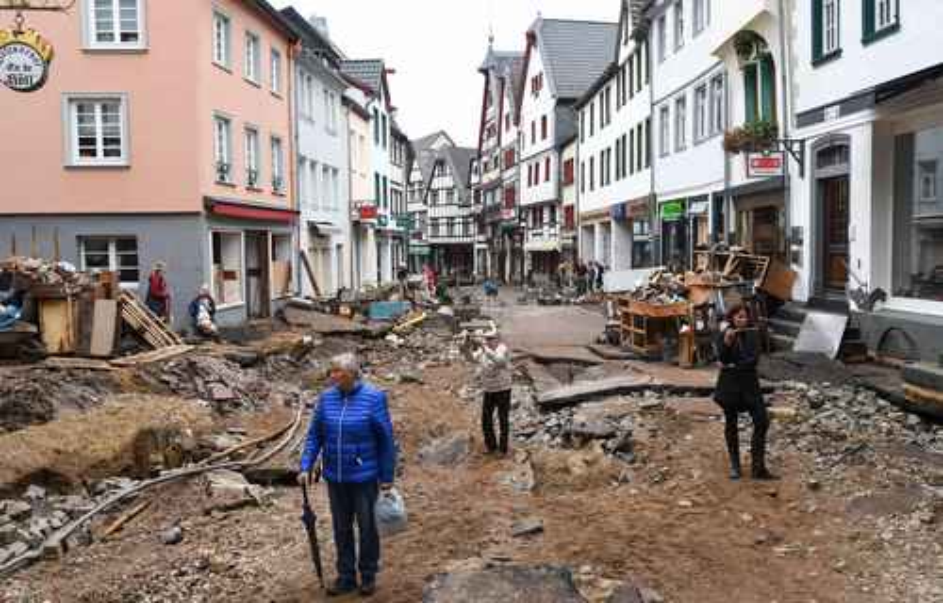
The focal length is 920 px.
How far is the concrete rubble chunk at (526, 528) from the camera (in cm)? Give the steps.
Opposite edges: (511, 528), (544, 526)
True size ≈ 28.3 cm
Apparent size = √((544 − 511)² + (528 − 526)²) = 33 px
Depth = focal length × true size ÷ apparent size = 920 × 28.3 ÷ 33 = 789.0 cm
